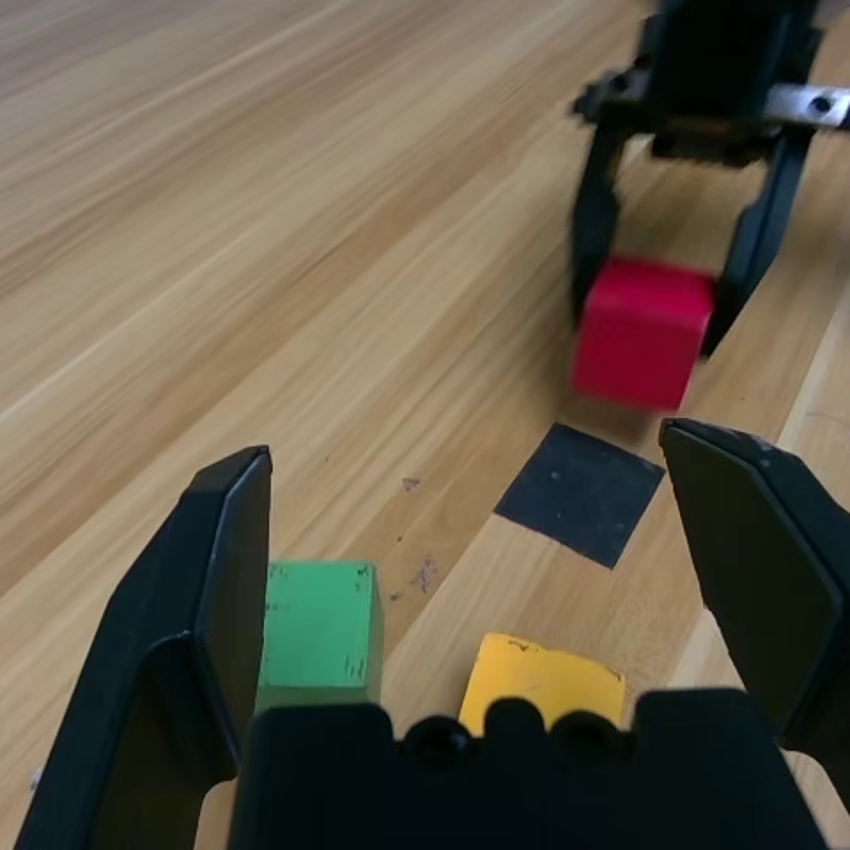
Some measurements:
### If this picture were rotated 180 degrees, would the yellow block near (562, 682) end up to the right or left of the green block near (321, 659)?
Left

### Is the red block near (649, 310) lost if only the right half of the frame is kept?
No

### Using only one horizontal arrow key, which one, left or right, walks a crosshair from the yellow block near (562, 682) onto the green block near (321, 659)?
Left

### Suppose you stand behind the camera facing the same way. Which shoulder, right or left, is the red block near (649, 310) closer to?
Right

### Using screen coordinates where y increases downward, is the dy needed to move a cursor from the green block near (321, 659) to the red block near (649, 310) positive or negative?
Negative

